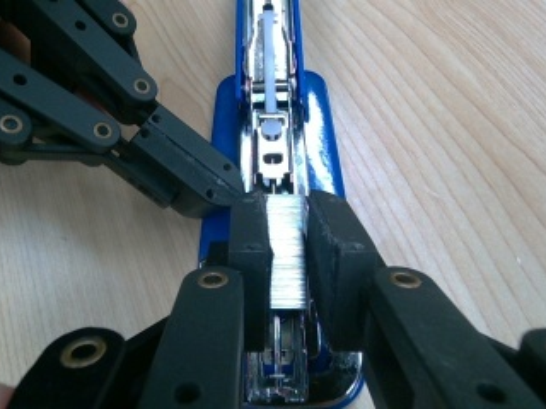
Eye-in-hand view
For this image, determine the depth of point (x=330, y=384). [cm] Digits only.

9.8

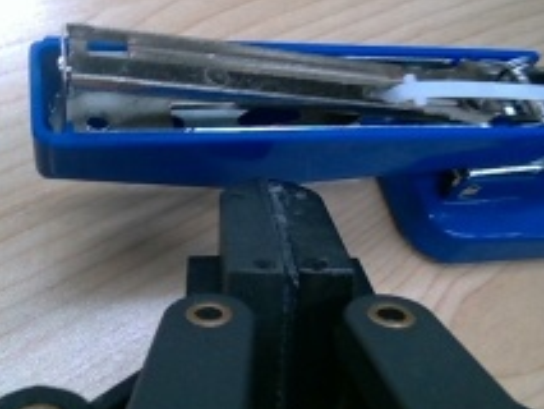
For this image, determine the depth of point (x=346, y=200). [cm] Digits only.

14.1

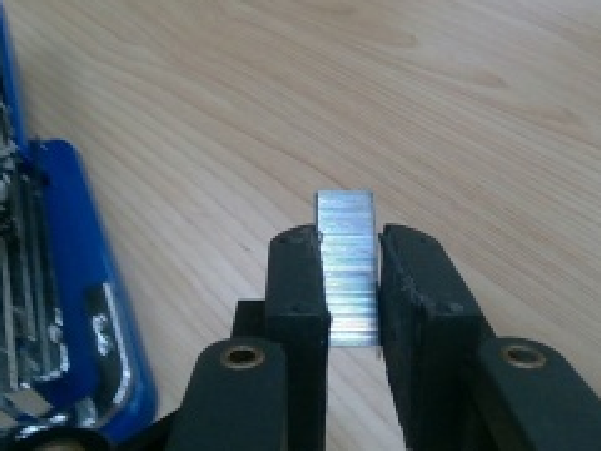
For this image, determine the depth of point (x=259, y=216). [cm] Digits only.

21.2

